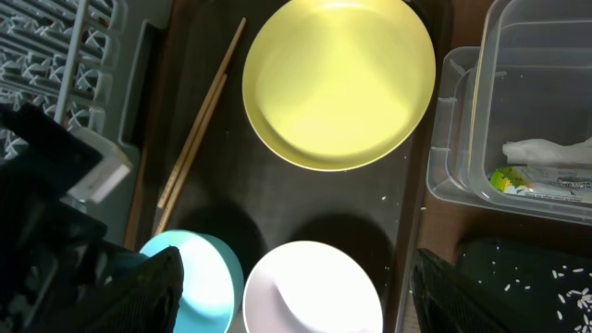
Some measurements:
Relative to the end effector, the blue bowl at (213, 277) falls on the left.
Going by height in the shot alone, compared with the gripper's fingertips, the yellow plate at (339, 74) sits higher.
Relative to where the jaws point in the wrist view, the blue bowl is 0.176 meters down.
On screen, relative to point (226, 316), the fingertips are higher.
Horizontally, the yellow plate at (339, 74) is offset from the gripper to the right.
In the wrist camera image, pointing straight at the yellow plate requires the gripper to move up.
